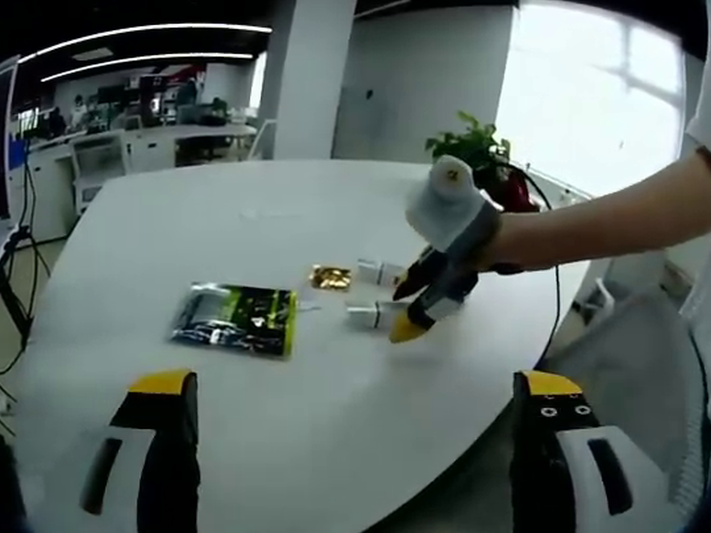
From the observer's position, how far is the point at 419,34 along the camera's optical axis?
2.320 meters

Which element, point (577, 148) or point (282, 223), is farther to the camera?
point (577, 148)

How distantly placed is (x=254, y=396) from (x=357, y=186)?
2.670 feet

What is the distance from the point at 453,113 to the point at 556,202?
1.344 metres

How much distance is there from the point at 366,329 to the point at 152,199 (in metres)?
0.680

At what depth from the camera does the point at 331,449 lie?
211 mm

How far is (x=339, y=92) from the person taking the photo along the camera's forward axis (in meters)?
2.709

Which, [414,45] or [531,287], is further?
[414,45]

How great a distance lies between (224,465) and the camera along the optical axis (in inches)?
6.81

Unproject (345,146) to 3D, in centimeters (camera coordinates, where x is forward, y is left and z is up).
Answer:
(370.1, 14.2, 169.5)

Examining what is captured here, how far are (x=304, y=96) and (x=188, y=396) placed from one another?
308.1 centimetres

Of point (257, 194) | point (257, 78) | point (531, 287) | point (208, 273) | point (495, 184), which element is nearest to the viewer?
point (208, 273)

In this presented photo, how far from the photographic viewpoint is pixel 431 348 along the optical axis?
339 mm

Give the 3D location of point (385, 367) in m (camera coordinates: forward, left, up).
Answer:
(0.305, -0.034, -0.117)

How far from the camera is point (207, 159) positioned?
2.882 meters

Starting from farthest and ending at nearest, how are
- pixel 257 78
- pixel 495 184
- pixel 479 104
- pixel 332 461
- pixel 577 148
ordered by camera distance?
pixel 257 78, pixel 479 104, pixel 577 148, pixel 495 184, pixel 332 461

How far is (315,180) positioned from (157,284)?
0.679 m

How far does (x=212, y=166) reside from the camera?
95.1cm

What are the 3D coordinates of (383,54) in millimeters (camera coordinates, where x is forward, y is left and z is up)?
(2768, -361, 2667)

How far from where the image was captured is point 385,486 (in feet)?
0.602

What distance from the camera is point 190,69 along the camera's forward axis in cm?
355.6

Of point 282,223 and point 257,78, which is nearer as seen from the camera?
point 282,223

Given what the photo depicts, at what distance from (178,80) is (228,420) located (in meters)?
5.503
